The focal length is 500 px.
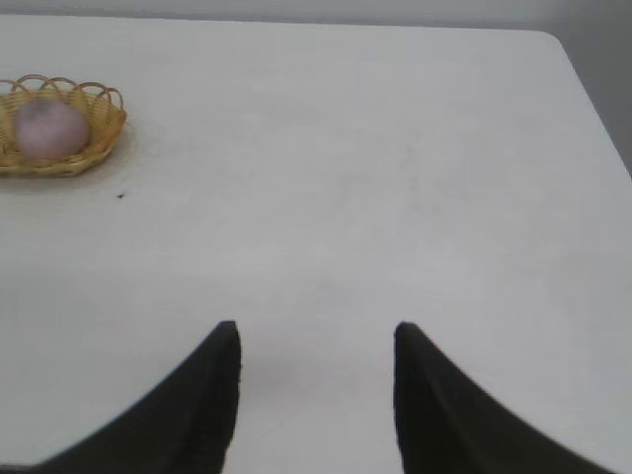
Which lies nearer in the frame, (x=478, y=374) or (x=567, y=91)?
(x=478, y=374)

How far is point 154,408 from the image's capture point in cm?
8.2

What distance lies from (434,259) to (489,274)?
42mm

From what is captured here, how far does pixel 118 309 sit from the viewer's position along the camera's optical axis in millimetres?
369

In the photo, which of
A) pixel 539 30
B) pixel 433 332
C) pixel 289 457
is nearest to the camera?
pixel 289 457

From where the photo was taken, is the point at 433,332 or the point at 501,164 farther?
the point at 501,164

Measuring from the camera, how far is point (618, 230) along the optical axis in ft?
1.397

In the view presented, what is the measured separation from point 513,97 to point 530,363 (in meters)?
0.318

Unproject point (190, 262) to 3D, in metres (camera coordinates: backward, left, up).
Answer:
(-0.398, 0.101, -0.028)

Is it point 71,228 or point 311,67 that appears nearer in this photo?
point 71,228

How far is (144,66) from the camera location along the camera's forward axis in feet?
1.893

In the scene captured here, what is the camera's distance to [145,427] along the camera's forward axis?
3.02 inches

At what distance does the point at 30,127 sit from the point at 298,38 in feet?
1.079

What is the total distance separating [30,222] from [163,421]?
40.6 cm

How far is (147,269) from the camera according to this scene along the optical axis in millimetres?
393

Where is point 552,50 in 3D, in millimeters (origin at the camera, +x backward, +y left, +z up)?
(-617, -281, 212)

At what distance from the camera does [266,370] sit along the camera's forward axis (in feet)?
1.111

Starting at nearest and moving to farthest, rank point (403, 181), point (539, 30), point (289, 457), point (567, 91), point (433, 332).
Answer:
1. point (289, 457)
2. point (433, 332)
3. point (403, 181)
4. point (567, 91)
5. point (539, 30)

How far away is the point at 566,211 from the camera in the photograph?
43.9 centimetres

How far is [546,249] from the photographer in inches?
16.19

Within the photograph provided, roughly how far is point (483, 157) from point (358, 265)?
18.0 centimetres

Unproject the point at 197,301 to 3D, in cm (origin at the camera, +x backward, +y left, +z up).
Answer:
(-37.4, 9.0, -5.6)

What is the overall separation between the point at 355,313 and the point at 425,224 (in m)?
0.107
